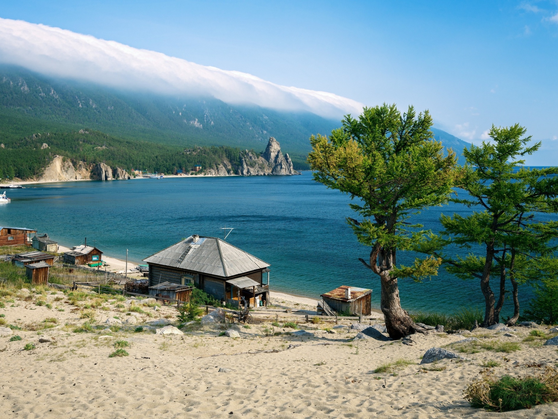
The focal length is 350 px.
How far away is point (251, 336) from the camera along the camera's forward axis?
16971mm

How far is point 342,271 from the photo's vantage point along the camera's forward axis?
42.5 metres

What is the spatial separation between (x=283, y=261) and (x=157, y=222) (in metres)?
40.3

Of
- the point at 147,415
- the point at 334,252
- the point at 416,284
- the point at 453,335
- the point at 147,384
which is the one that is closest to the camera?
the point at 147,415

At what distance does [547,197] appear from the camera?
17377 mm

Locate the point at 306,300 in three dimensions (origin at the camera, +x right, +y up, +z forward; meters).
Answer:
(2.60, -8.71, 33.74)

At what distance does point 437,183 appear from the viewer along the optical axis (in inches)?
597

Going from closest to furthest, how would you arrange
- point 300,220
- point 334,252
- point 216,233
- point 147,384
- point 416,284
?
1. point 147,384
2. point 416,284
3. point 334,252
4. point 216,233
5. point 300,220

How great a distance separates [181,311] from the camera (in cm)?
1937

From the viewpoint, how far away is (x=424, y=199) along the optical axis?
49.8ft

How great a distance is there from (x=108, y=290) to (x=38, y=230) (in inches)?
1953

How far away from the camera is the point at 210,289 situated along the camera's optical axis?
1068 inches

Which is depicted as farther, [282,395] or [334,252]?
[334,252]

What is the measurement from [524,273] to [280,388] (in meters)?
16.7

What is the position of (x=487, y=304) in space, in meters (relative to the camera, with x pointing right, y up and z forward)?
(11.20, -5.11, 18.91)

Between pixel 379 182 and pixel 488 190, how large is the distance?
21.9 ft

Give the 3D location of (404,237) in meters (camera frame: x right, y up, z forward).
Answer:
(5.58, -1.27, 15.67)

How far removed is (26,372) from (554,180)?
22286 millimetres

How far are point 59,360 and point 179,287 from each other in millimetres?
14261

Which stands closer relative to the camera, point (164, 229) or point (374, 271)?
point (374, 271)

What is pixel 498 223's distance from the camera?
62.9 ft

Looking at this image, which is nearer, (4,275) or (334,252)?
(4,275)

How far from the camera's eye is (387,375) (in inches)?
387
